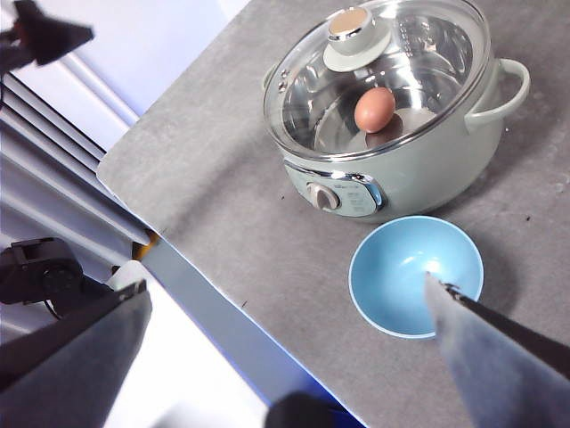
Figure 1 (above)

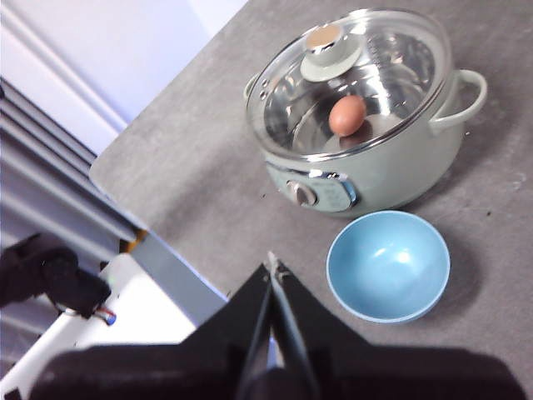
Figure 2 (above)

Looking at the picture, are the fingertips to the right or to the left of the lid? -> left
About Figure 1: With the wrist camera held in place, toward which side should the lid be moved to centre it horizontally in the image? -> left
